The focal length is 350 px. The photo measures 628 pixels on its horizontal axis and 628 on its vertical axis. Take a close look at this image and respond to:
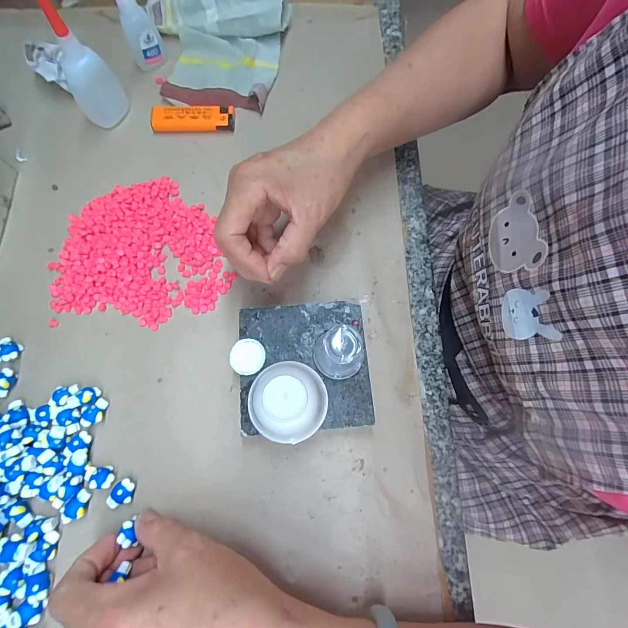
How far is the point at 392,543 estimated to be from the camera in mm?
245

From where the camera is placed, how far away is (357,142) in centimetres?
24.7

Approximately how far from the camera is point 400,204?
0.337m

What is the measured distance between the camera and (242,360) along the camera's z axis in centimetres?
26.4

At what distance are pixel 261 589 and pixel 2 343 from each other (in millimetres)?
272

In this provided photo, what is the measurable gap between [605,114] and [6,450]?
42.9 centimetres

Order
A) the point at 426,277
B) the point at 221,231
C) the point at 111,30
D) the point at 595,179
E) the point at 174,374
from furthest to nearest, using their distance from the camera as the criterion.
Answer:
the point at 111,30 > the point at 426,277 > the point at 174,374 > the point at 221,231 > the point at 595,179

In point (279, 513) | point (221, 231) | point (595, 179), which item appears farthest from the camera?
point (279, 513)

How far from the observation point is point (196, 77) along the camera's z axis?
0.365 metres

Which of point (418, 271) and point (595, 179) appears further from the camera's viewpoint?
point (418, 271)

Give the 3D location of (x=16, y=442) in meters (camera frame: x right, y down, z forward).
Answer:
(-0.215, 0.093, 0.252)

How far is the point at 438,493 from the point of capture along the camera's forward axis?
265 millimetres

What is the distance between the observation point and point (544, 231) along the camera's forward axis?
20.3cm

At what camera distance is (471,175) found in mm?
463

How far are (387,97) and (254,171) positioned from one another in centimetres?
12.7

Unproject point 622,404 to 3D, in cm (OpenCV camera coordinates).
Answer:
(15.3, 4.5, 17.2)

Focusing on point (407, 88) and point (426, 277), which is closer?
point (407, 88)

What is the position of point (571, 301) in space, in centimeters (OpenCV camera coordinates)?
(13.6, -0.7, 18.4)

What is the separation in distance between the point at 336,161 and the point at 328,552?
27.2 cm

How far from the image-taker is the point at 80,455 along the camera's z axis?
0.835ft

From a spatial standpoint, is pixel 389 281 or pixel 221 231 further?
pixel 389 281

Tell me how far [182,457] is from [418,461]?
18.0cm

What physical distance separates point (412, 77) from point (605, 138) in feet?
0.504
